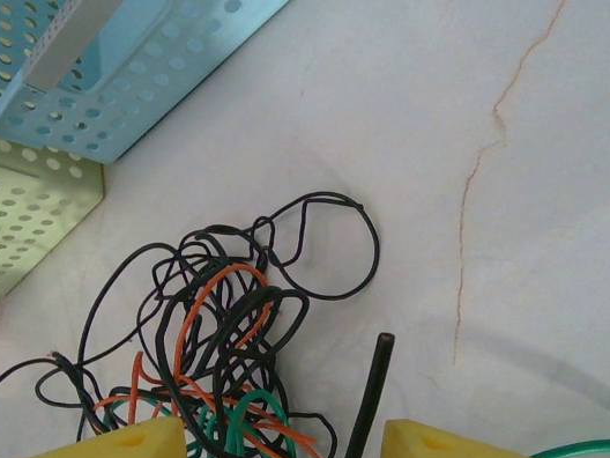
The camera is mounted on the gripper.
After giving the photo a quarter turn to the left, is the gripper above or below the thin brownish crack @ column 545, row 35?
Answer: Below.
Which side of the frame should the arm head for if it wants to avoid the blue basket @ column 80, row 75: right or left?
Answer: Right.
